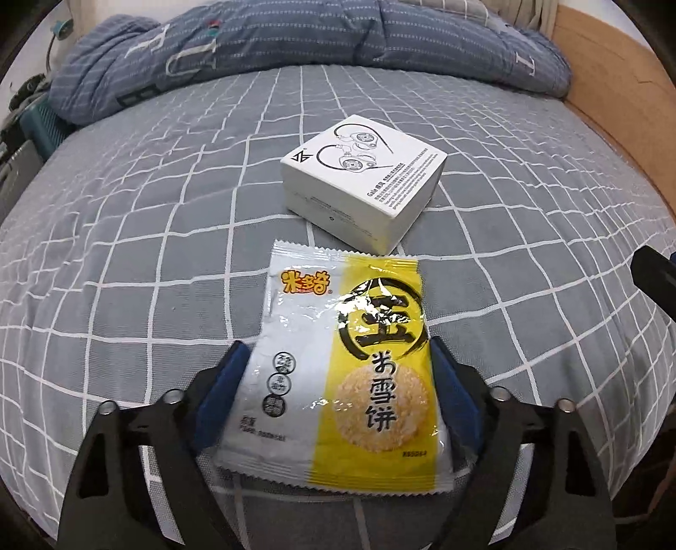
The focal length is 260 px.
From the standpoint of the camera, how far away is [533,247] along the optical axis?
0.477 ft

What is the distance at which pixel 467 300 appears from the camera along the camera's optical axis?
12.4 centimetres

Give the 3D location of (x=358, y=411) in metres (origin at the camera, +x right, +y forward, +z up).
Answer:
(0.009, 0.093, -0.052)

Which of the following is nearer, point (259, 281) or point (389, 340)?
point (389, 340)

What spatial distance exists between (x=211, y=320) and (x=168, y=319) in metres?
0.027

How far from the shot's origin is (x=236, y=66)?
439 millimetres

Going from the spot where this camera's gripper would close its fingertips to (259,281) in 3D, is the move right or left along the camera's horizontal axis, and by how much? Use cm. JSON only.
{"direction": "left", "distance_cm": 4.0}

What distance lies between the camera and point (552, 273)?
133mm

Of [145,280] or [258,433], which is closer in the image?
[258,433]

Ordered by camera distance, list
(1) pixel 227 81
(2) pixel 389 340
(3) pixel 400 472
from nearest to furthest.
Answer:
(3) pixel 400 472 < (2) pixel 389 340 < (1) pixel 227 81

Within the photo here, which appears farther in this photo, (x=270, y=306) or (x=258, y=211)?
(x=258, y=211)

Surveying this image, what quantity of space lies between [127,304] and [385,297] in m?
0.148

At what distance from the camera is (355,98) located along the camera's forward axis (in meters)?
0.309

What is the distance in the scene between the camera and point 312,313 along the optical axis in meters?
0.116

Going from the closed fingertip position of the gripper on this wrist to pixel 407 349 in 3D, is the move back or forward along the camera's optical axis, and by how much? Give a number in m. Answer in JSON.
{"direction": "back", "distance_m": 0.024}

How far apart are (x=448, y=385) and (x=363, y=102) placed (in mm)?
349

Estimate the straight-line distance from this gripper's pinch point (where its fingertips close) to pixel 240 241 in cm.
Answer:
8.2

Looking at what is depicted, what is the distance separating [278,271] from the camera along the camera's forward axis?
121 millimetres

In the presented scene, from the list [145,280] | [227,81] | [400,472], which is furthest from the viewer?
[227,81]

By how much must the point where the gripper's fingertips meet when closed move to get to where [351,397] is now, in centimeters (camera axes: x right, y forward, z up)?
(0.7, -3.4, -1.3)

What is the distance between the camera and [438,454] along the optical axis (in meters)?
0.079

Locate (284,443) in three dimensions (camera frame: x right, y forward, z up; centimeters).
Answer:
(-2.0, 8.5, -6.4)

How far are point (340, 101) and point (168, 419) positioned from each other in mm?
377

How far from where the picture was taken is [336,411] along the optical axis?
0.093 meters

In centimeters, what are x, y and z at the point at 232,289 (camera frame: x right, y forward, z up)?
(-5.5, 13.0, -0.6)

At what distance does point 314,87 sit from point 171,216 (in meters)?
0.350

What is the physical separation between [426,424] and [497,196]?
0.581 feet
